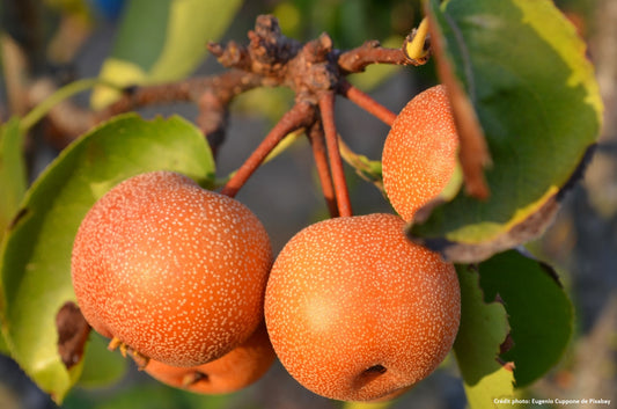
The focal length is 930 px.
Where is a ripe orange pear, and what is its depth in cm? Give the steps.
Pixel: (171, 269)
Edges: (81, 225), (262, 313)
Apparent span = √((262 − 81)² + (313 − 225)²) = 201 px
True span ≈ 6.9 cm
Depth = focal length × true span / apparent span = 930 × 6.9 / 201 = 31.9 cm
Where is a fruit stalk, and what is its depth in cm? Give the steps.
Pixel: (335, 153)
Edges: (324, 93), (345, 216)
Apparent span = √((345 − 324)² + (216 − 93)²) = 125 px
True span ≈ 4.7 cm
Depth = focal length × true span / apparent span = 930 × 4.7 / 125 = 35.0 cm
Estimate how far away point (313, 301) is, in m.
0.309
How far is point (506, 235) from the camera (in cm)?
27.3
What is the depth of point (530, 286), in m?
0.372
